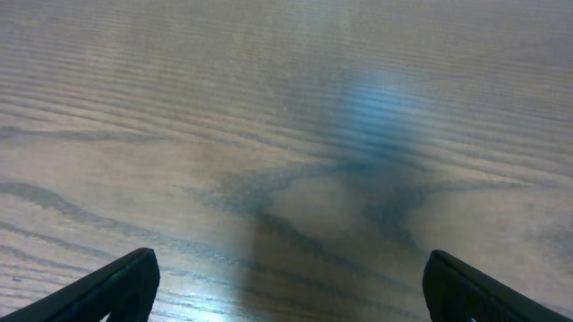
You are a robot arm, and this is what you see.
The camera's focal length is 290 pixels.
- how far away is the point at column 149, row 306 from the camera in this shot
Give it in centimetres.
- 9.2 centimetres
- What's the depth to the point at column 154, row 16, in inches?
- 10.0 inches
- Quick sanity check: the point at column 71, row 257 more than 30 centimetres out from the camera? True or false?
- false
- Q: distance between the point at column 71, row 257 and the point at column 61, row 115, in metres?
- 0.108 metres
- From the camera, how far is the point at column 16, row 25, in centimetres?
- 25.2 centimetres
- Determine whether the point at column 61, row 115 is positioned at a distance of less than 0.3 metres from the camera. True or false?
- true
